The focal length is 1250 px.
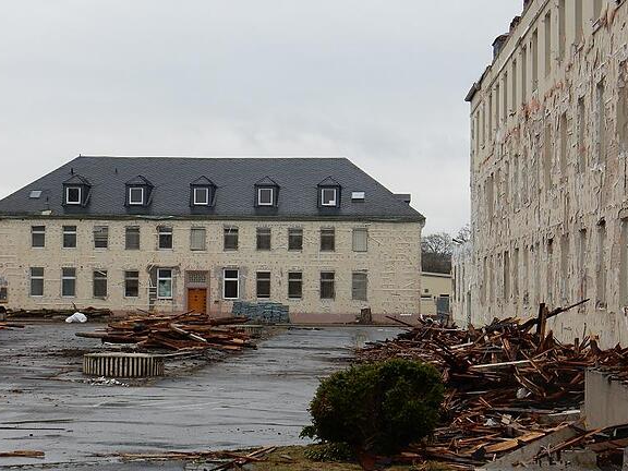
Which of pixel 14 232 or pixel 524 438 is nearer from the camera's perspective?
pixel 524 438

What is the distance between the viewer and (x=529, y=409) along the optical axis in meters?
15.5

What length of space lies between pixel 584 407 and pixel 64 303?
64254 mm

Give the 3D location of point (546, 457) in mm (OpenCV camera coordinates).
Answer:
(1955, 1864, 10504)

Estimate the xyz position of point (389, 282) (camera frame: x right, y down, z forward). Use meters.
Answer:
(4.57, 2.86, 75.41)

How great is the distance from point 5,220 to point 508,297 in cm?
4355

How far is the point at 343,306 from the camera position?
248ft

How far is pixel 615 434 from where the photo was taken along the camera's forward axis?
33.3 ft

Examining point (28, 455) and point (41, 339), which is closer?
point (28, 455)

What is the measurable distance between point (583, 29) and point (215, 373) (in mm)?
11242

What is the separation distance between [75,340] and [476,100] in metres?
18.9

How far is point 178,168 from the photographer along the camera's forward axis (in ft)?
262

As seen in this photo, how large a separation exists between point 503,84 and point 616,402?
3082cm

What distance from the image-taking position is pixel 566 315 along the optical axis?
1191 inches

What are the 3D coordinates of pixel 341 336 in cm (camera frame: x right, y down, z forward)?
(119, 433, 5374)

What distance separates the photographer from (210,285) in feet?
248

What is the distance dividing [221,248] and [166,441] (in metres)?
61.6

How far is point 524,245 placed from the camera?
121 ft

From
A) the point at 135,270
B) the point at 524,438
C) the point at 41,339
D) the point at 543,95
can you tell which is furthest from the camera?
the point at 135,270

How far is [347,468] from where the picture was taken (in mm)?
11717

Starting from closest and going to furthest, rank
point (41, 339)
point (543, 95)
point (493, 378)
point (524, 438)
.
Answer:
1. point (524, 438)
2. point (493, 378)
3. point (543, 95)
4. point (41, 339)

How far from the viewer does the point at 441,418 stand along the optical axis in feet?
48.1

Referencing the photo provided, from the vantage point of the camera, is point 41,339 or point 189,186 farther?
point 189,186
